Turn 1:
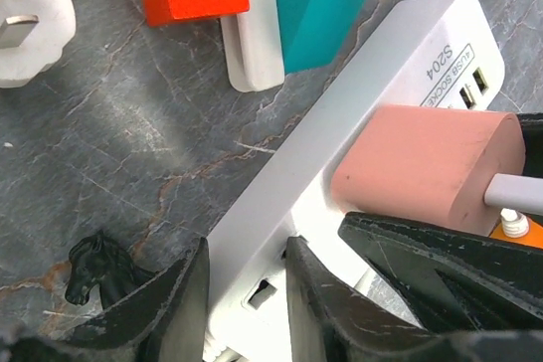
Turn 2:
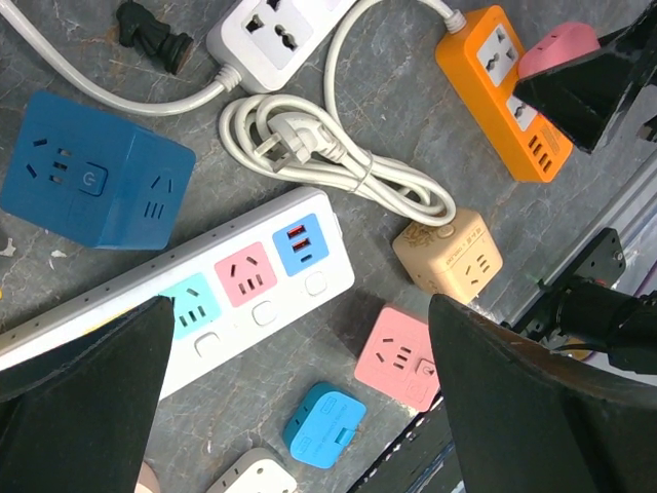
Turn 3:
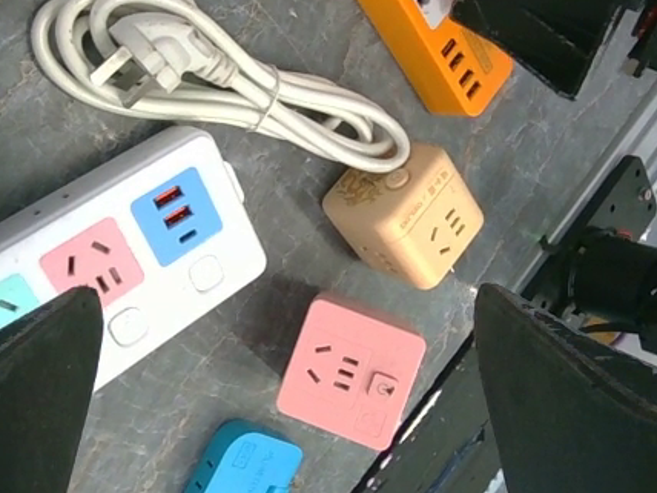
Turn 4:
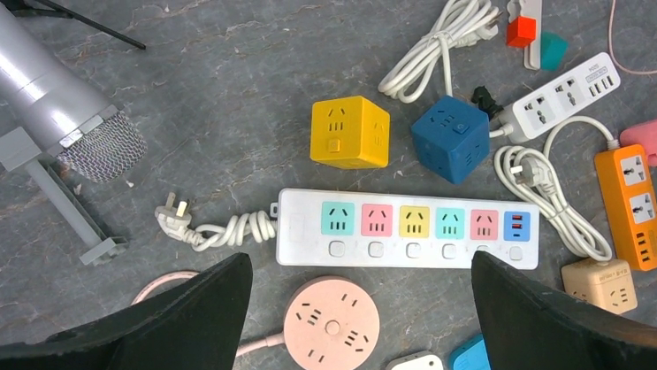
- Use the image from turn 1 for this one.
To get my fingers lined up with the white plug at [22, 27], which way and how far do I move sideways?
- 5.0cm left
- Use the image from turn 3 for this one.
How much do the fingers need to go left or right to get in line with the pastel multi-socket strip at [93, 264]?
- 7.9cm left
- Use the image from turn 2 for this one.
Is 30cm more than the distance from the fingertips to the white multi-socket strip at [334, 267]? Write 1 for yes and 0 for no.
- 1
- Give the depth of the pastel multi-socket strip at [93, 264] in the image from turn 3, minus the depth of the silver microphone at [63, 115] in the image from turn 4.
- 6.4cm
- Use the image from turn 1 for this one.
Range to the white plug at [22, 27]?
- 9.6cm
